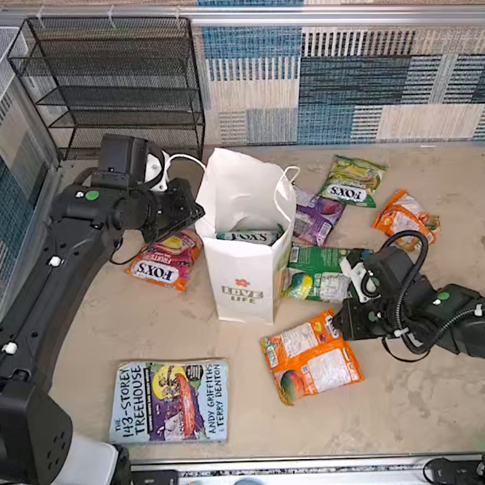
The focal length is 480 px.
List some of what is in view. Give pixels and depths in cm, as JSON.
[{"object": "yellow green Fox's candy bag", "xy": [349, 181], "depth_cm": 112.4}, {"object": "purple berries candy bag", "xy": [316, 217], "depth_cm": 106.9}, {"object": "pink yellow Fox's candy bag", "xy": [170, 260], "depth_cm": 98.1}, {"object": "black wire shelf rack", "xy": [91, 79], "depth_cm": 110.5}, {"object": "treehouse paperback book", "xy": [154, 402], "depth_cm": 81.4}]
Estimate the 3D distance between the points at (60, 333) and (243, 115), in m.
0.815
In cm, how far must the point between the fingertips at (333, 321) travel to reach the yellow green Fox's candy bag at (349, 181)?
37.8
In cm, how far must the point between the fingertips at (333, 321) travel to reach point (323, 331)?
2.4
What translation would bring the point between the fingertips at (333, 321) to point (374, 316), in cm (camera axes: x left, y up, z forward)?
-4.7, 4.1, -12.2
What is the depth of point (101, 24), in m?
0.950
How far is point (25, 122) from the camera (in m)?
1.139
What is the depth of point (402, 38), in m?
1.061
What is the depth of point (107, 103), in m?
1.156
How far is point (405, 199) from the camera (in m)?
1.099
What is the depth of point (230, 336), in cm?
92.6
